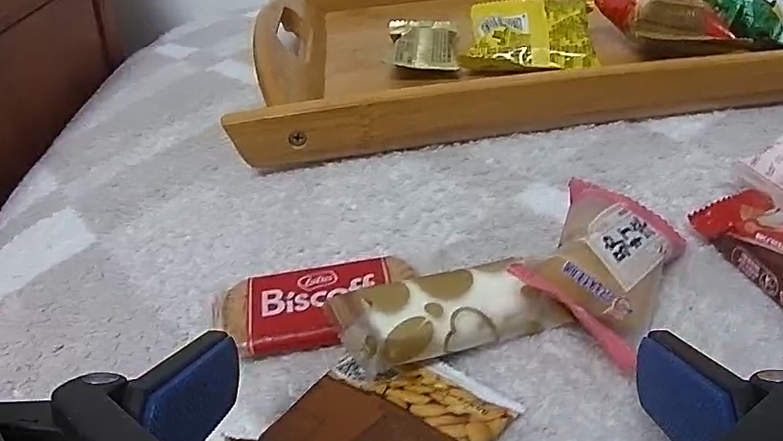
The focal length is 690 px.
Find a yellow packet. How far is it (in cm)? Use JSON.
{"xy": [519, 32], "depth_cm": 37.7}
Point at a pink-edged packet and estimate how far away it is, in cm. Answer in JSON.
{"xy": [611, 257], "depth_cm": 19.3}
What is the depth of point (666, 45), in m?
0.359
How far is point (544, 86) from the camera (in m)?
0.303
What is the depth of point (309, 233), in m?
0.262
